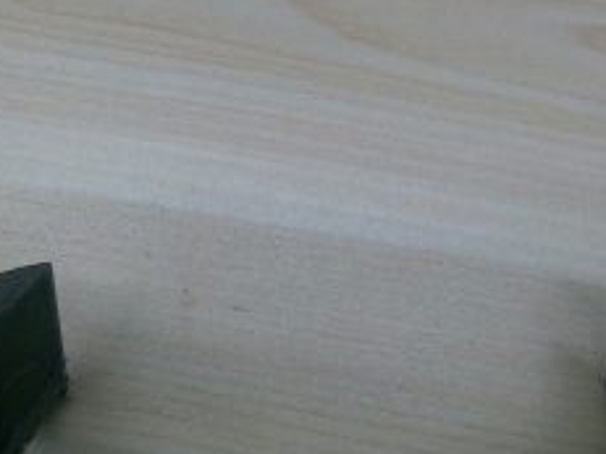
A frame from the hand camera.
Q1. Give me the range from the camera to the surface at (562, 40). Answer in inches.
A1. 5.5

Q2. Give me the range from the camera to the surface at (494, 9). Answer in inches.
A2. 5.7

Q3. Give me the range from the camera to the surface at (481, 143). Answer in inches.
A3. 4.9

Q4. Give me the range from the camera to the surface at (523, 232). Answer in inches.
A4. 4.5

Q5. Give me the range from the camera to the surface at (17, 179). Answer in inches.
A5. 4.5

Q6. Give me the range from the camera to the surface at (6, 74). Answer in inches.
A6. 5.1

